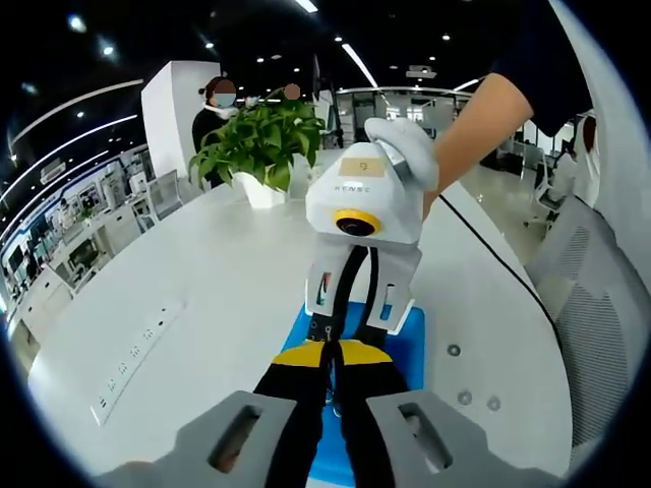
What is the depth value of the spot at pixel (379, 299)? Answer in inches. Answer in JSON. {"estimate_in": 5.8}
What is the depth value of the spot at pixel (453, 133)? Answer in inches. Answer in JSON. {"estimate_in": 6.9}
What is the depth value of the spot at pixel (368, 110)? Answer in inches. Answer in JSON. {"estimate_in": 192.0}
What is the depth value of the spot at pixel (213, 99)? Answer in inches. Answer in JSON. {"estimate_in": 42.5}
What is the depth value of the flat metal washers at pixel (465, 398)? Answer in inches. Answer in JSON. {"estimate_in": 5.4}
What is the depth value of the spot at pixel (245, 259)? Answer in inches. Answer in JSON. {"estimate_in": 15.5}
